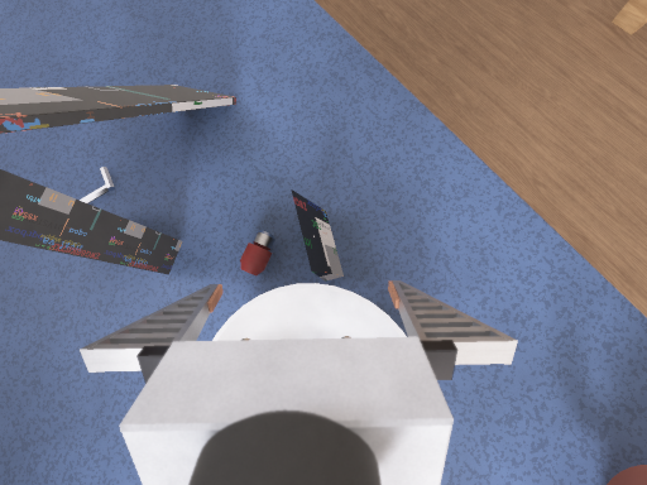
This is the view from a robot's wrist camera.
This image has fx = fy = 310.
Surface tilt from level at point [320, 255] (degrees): 75 degrees
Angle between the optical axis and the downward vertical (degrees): 16 degrees
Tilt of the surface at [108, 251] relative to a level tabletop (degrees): 90 degrees
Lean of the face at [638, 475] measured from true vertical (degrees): 0 degrees
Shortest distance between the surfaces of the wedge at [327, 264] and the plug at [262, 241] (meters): 0.031 meters
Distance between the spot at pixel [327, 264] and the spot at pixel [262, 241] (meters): 0.061 meters
